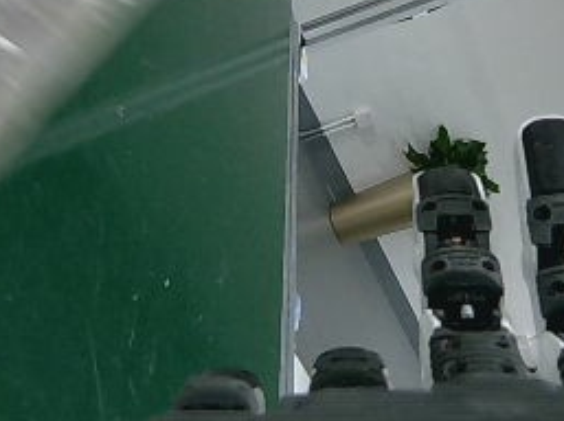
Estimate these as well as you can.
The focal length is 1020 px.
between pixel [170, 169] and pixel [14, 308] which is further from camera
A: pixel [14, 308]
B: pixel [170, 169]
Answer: B
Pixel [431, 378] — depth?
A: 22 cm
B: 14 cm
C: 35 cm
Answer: A
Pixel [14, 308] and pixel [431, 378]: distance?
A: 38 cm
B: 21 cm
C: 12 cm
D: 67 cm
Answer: B
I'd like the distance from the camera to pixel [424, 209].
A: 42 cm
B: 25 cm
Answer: B
